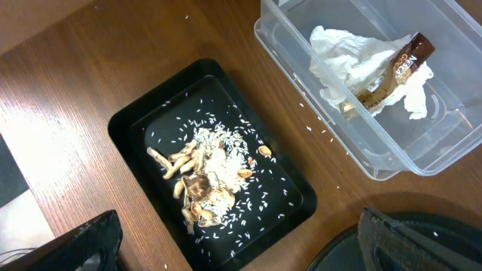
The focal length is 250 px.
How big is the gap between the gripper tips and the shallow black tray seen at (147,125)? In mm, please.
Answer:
About 328 mm.
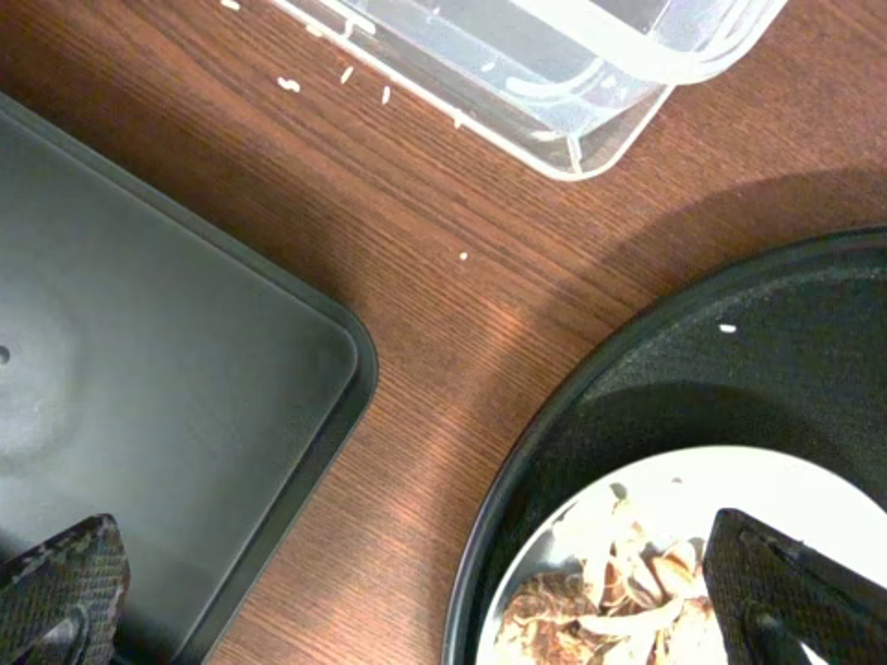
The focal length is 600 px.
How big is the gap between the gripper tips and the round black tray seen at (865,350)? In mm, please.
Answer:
About 242 mm.
